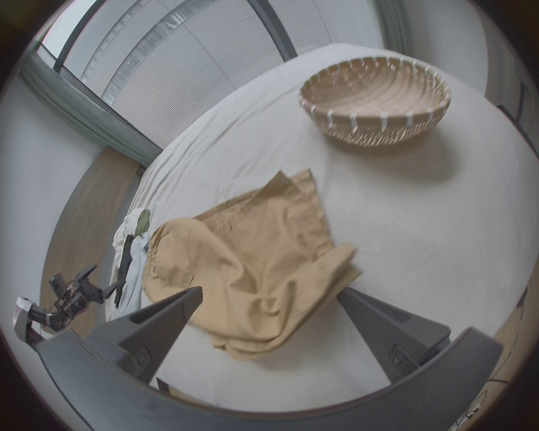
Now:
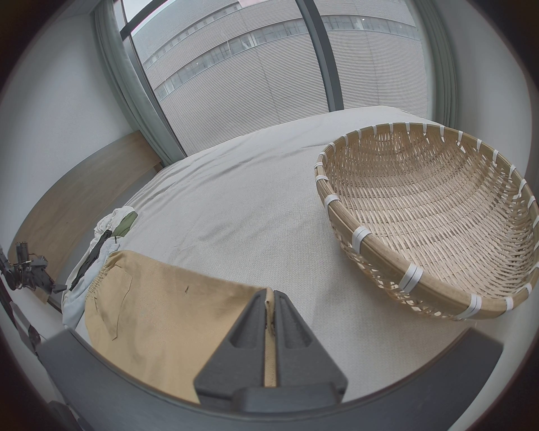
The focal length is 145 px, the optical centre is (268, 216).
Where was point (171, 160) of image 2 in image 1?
[149, 158]
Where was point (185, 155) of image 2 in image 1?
[161, 148]
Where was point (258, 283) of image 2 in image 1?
[290, 173]
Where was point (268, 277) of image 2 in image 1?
[294, 168]
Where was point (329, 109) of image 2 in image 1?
[283, 59]
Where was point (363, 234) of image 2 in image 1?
[331, 113]
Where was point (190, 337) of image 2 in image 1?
[265, 218]
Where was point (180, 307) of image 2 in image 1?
[247, 210]
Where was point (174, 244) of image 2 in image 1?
[211, 195]
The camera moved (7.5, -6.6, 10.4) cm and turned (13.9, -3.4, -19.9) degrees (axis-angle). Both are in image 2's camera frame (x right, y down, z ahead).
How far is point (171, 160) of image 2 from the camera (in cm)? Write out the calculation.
Match in image 1: (149, 158)
Lens distortion: too large to triangulate
Depth ≈ 113.9 cm
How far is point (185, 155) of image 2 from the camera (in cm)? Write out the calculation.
Match in image 1: (161, 148)
Lens distortion: too large to triangulate
Depth ≈ 120.9 cm
